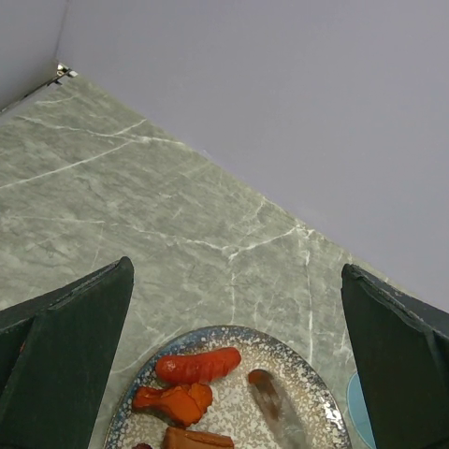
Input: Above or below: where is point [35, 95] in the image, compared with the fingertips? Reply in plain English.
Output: Point [35, 95] appears above the fingertips in the image.
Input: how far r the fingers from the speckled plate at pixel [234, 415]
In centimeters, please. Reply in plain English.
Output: About 28.3 cm from the speckled plate.
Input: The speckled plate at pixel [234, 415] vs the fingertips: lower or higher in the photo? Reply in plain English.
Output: In the photo, the speckled plate at pixel [234, 415] appears lower than the fingertips.
